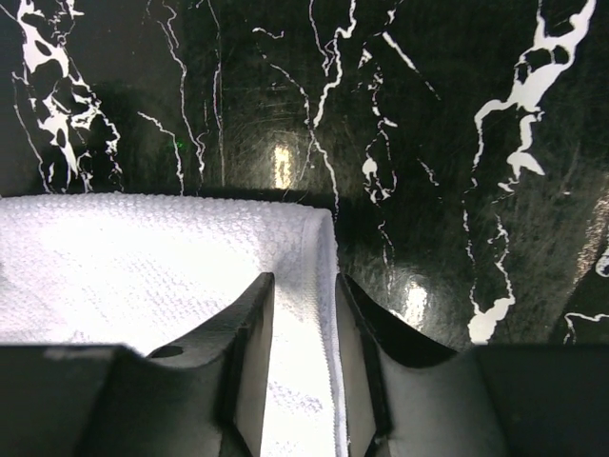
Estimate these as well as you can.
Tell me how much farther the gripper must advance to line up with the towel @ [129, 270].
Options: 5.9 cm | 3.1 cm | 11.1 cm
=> 3.1 cm
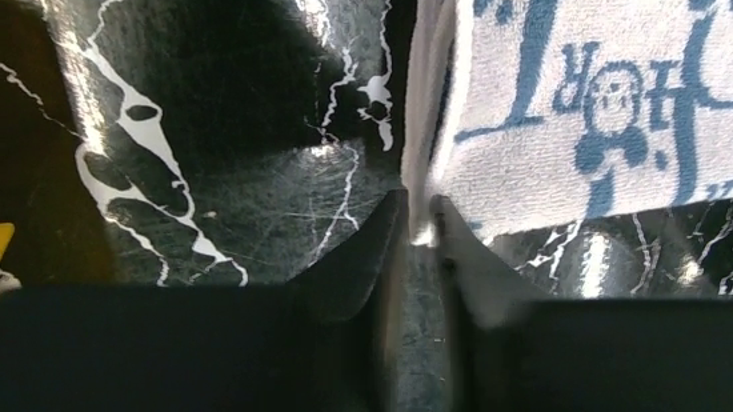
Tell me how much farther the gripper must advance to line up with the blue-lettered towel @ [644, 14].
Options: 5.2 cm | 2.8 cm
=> 5.2 cm
